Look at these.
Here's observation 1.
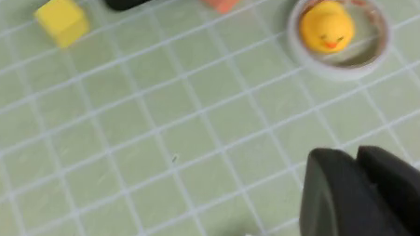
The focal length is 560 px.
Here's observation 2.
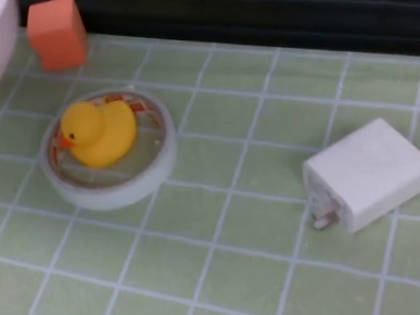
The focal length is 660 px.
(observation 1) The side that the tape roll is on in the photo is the right.
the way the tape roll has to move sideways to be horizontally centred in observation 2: right.
